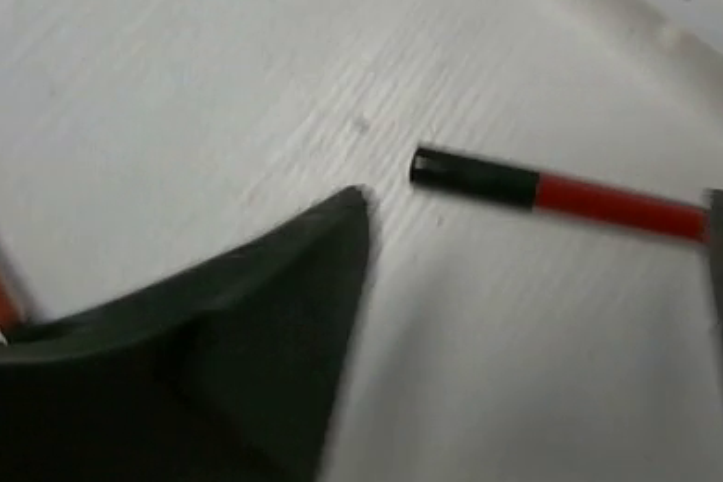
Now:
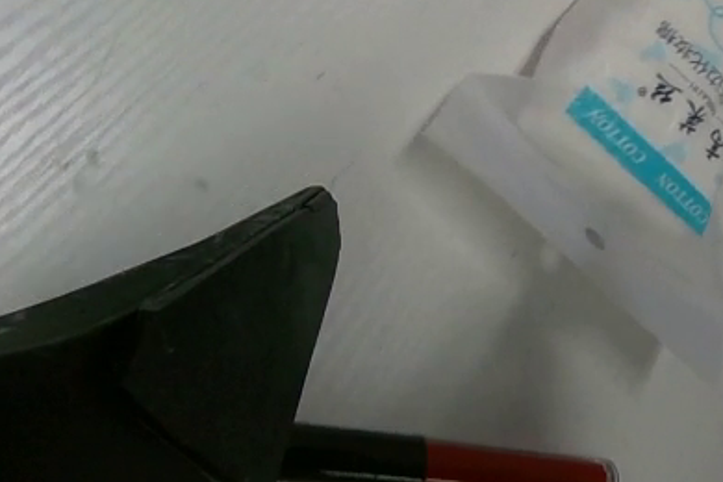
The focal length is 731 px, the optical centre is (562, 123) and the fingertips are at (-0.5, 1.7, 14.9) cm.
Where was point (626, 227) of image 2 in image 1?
out of view
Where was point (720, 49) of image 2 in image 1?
out of view
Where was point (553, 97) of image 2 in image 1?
out of view
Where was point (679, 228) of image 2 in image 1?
out of view
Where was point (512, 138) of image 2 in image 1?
out of view
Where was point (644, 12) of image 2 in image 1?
out of view
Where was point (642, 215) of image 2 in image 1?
out of view
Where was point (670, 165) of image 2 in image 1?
out of view
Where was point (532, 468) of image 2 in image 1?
[636, 204]
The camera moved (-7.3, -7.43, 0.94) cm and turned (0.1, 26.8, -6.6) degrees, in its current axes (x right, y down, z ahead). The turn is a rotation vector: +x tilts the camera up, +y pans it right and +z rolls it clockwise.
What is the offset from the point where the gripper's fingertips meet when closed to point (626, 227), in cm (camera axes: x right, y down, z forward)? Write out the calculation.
Same point in image 1: out of view, so can't triangulate
Depth by eye ~ 21.4 cm
Right of the camera = (x - centre x) * depth / focal length = (626 - 562) * 21.4 / 731 = 1.9 cm
Down from the camera = (y - centre y) * depth / focal length = (227 - 123) * 21.4 / 731 = 3.0 cm
Offset = (right, down, depth) - fingertips = (1.9, 3.0, 21.4) - (-0.5, 1.7, 14.9) = (2.4, 1.3, 6.5) cm
If I closed now, would that point be between the fingertips? no
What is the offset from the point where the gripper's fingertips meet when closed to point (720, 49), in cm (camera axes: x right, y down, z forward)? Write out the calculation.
Same point in image 1: out of view, so can't triangulate
Depth by eye ~ 22.8 cm
Right of the camera = (x - centre x) * depth / focal length = (720 - 562) * 22.8 / 731 = 4.9 cm
Down from the camera = (y - centre y) * depth / focal length = (49 - 123) * 22.8 / 731 = -2.3 cm
Offset = (right, down, depth) - fingertips = (4.9, -2.3, 22.8) - (-0.5, 1.7, 14.9) = (5.4, -4.0, 7.9) cm
If I closed now, would that point be between the fingertips? no
